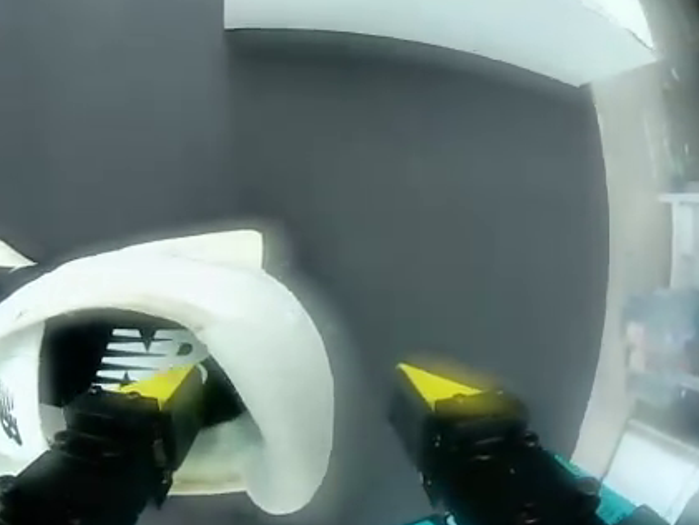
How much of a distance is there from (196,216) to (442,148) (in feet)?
0.472

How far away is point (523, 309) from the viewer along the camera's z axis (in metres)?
0.232

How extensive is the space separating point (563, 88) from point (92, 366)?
370 millimetres

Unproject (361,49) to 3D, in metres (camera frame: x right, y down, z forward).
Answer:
(0.010, -0.122, 0.175)

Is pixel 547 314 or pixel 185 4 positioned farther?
pixel 547 314

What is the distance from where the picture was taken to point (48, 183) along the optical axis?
0.426 ft

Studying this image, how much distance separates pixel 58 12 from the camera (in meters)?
0.113

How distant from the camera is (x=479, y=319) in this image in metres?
0.218

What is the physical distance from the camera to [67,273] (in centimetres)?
8.0

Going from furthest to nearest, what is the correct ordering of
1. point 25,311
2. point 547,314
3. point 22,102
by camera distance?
point 547,314 > point 22,102 > point 25,311

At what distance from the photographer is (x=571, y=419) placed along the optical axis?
0.921 ft

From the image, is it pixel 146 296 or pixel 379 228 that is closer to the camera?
pixel 146 296

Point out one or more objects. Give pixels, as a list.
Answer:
- shoe (283,321)

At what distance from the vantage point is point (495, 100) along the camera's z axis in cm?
20.8

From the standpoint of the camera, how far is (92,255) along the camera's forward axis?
14.3 cm

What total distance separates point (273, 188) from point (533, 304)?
7.89 inches

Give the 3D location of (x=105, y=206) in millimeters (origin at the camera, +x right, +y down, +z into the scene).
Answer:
(-121, -27, 143)

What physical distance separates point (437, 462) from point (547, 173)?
22.9 centimetres
